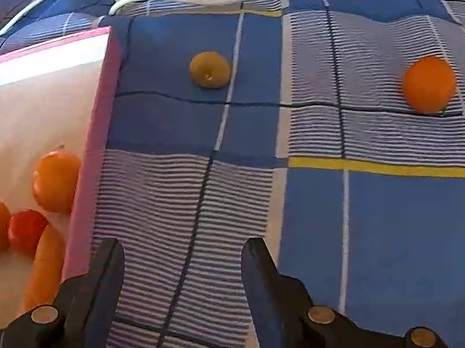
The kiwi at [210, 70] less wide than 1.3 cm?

No

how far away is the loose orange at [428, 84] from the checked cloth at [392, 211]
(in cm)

Approximately 8.5 cm

